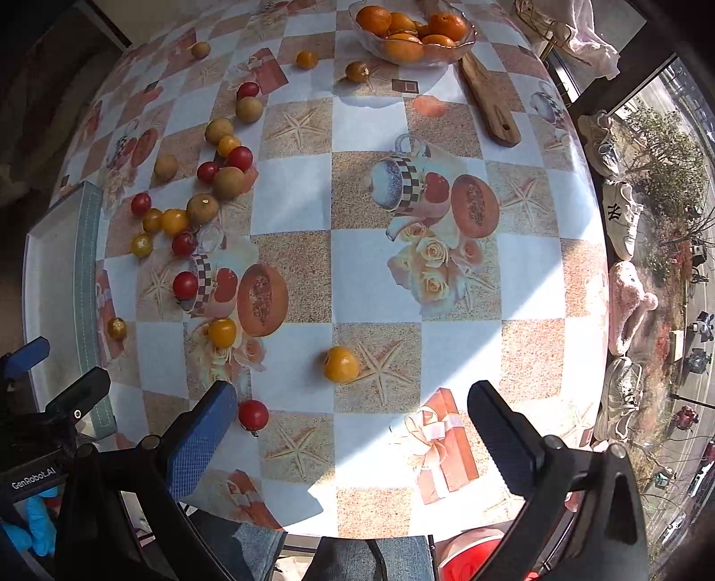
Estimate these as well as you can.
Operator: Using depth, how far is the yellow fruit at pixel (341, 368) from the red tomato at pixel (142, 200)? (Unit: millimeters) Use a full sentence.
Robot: The segment joining the yellow fruit at pixel (341, 368) and the red tomato at pixel (142, 200) has a length of 232 millimeters.
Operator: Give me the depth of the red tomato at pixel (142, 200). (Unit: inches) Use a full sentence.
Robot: Measured from the camera, the red tomato at pixel (142, 200) is 7.4 inches away.
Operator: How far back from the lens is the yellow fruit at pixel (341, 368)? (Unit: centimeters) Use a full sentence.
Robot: From where the picture was taken, the yellow fruit at pixel (341, 368) is about 17.2 centimeters away.
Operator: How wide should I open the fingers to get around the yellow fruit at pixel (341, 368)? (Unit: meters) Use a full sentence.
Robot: The width across the yellow fruit at pixel (341, 368) works out to 0.023 meters.
